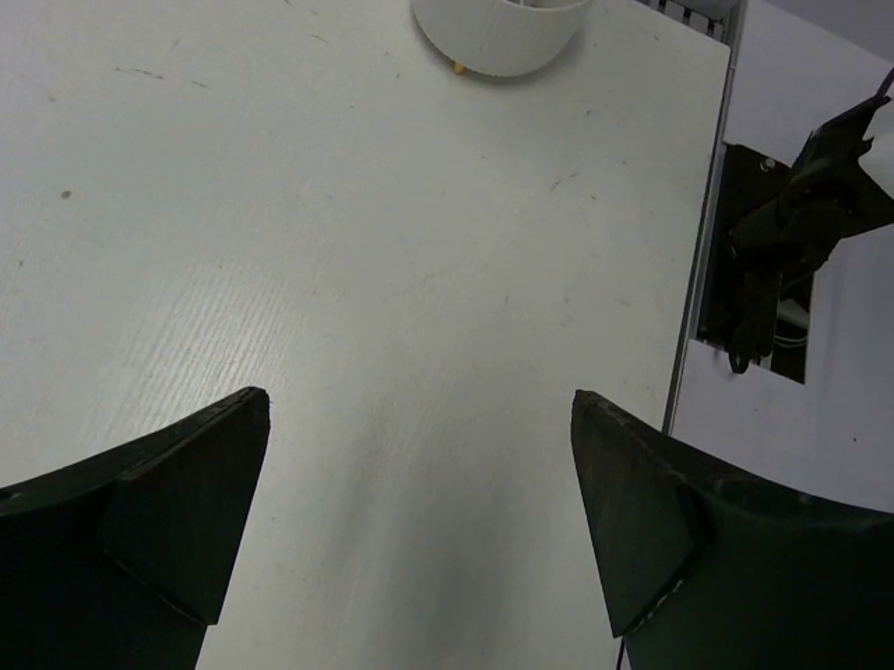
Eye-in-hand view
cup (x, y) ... (x=502, y=31)
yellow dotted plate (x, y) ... Not found.
